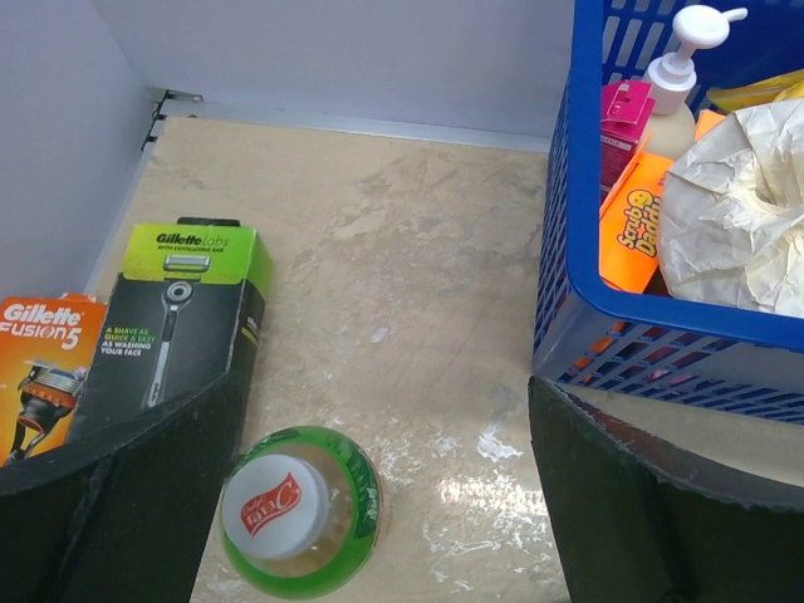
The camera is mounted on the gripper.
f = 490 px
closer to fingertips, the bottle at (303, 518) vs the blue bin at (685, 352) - The bottle
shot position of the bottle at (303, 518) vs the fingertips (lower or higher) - Lower
